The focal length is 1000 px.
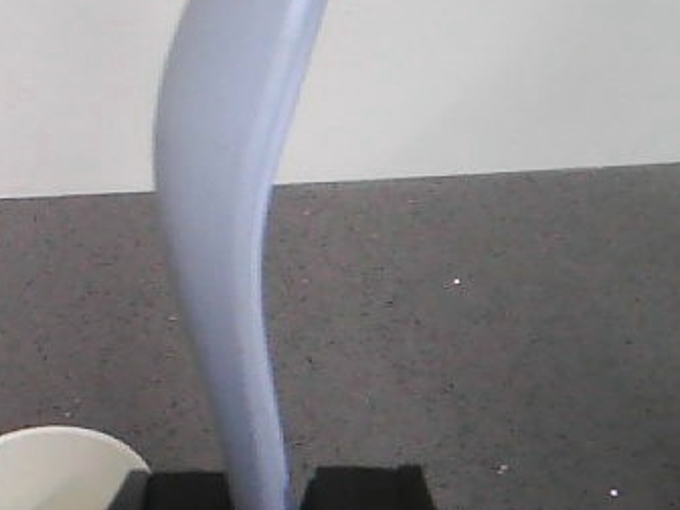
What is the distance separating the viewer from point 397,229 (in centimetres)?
71.1

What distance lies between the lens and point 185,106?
9.2cm

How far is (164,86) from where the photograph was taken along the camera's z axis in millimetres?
95

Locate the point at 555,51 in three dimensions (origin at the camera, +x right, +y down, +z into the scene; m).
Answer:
(0.149, -0.142, 0.718)

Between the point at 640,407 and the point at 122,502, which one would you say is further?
the point at 640,407

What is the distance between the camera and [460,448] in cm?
56.2

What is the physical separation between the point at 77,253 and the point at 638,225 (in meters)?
0.396

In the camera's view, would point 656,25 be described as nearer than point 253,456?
No

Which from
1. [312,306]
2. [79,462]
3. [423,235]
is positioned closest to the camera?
[79,462]

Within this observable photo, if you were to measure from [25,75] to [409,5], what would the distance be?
0.257m

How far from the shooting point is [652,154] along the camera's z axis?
79.4 centimetres

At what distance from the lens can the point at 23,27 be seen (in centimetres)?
62.6

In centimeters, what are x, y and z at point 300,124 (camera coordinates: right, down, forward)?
(-2.8, -9.1, 70.3)

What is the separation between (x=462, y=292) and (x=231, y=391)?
0.577 meters

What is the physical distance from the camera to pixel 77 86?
65.9cm

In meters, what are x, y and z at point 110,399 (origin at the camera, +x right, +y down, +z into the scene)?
(-0.133, 0.084, 0.568)

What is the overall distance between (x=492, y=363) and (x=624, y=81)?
0.257 metres

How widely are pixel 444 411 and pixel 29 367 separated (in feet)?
0.804

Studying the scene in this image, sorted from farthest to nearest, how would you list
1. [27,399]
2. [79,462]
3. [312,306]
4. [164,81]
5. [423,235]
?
1. [423,235]
2. [312,306]
3. [27,399]
4. [79,462]
5. [164,81]

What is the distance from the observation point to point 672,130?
0.784 m

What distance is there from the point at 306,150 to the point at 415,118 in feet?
0.269

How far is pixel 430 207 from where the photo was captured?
0.735 meters
